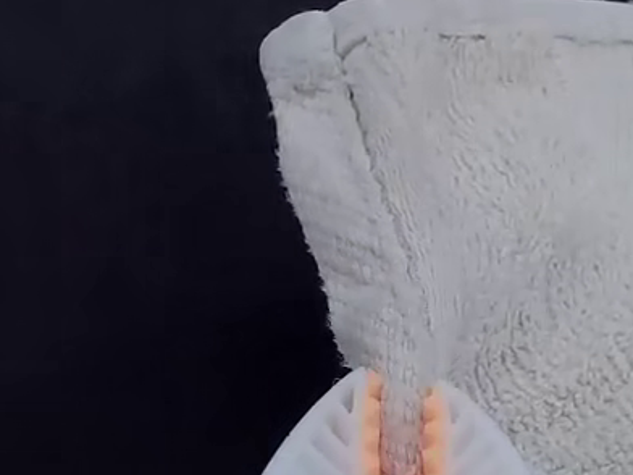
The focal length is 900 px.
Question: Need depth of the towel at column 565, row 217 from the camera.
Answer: 14.7cm

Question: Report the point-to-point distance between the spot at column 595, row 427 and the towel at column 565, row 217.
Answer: 3.6cm

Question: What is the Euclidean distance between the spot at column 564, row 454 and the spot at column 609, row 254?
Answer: 3.6cm

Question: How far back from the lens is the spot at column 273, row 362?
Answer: 18.2cm

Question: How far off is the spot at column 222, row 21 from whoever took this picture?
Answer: 20.6cm

